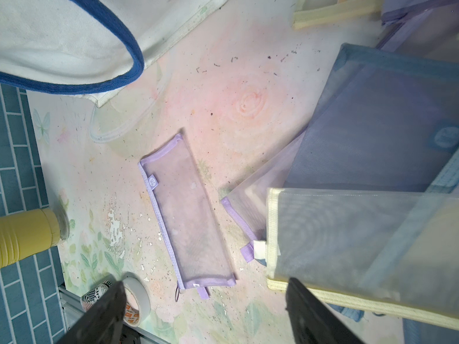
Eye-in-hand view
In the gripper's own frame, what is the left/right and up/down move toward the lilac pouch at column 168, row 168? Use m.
Left by 0.058 m, down by 0.054 m.
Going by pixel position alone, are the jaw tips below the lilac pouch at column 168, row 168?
Yes.
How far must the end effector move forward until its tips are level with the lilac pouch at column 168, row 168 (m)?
0.245 m.
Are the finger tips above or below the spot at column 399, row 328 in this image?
Above.
